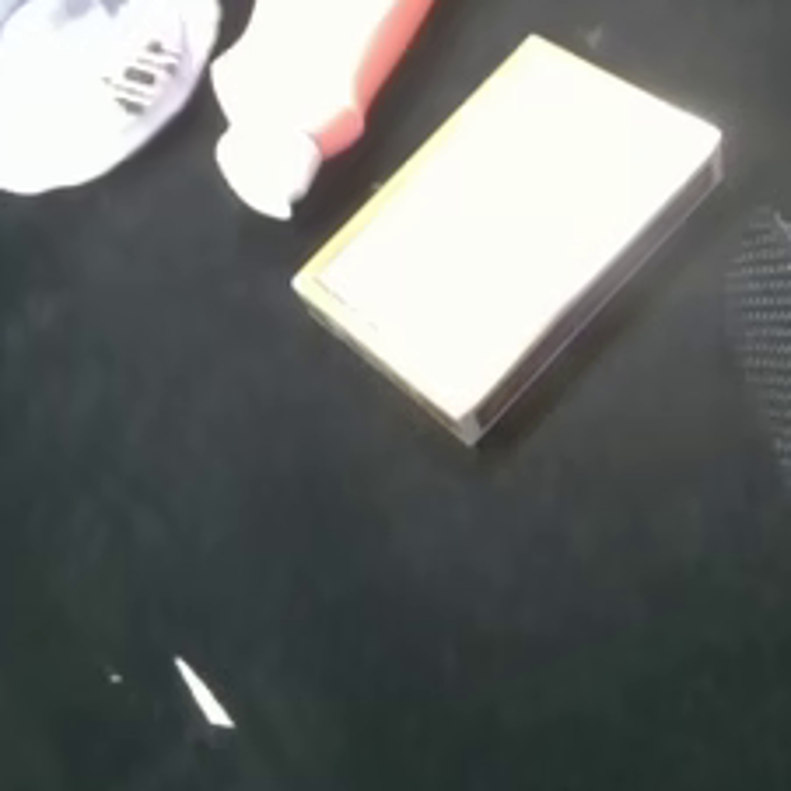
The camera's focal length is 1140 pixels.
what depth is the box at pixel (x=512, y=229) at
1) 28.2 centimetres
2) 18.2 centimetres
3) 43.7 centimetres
1)
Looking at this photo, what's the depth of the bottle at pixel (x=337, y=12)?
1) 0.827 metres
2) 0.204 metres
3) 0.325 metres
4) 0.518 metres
3)
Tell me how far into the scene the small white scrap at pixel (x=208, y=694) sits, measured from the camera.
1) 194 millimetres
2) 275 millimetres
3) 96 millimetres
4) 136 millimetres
2)
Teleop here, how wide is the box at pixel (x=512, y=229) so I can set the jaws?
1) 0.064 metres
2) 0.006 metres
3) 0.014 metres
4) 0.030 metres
1)
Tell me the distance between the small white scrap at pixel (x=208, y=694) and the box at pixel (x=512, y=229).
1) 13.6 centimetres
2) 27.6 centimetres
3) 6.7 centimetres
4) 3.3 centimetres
1)
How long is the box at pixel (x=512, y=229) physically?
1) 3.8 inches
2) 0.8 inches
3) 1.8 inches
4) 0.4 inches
1)
